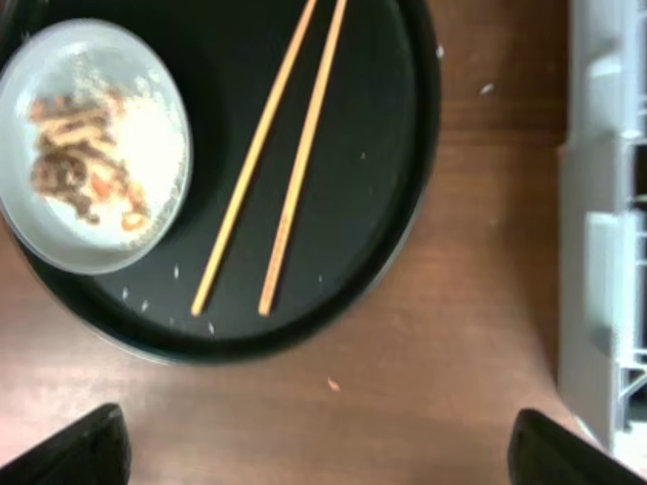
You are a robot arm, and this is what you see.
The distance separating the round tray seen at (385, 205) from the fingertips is 25.5 centimetres.
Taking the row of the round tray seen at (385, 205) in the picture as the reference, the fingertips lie below it.
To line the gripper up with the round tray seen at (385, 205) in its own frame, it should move 4.8 centimetres to the right and 4.2 centimetres down.
